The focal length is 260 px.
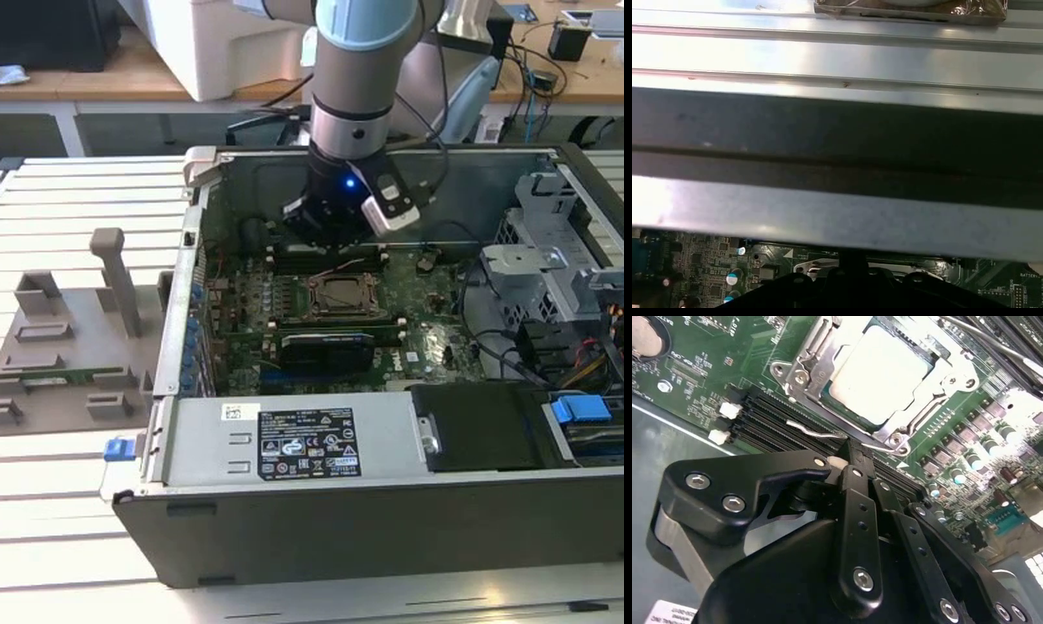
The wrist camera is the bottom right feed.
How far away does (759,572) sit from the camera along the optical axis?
0.061 metres

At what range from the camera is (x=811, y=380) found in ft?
0.467

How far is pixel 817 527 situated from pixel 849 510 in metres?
0.012

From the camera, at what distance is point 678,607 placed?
0.326 ft

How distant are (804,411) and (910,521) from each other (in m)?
0.094

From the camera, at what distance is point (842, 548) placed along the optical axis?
0.071m

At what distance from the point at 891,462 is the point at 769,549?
0.422 ft

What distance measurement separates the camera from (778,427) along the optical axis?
0.534ft

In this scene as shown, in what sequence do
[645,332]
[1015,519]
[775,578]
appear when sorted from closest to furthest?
1. [775,578]
2. [645,332]
3. [1015,519]

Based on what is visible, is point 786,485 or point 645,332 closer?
point 786,485

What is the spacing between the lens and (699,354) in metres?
0.140

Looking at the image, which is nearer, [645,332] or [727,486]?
[727,486]

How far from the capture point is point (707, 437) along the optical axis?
0.168 metres

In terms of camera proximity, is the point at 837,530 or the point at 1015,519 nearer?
the point at 837,530

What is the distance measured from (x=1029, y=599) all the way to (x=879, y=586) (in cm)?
17.2

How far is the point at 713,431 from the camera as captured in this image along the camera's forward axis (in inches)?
5.88

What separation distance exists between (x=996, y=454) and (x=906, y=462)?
63mm

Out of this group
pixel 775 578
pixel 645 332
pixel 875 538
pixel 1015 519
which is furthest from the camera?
pixel 1015 519

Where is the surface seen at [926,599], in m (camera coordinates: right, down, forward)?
(0.024, 0.034, 0.066)

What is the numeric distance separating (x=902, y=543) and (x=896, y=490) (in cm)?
10.7

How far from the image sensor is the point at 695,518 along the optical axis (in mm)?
67

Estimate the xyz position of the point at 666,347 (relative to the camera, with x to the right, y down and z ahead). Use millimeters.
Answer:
(-92, -65, 136)

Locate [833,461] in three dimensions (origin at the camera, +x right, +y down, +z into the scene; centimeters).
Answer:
(-0.2, -0.3, 13.1)
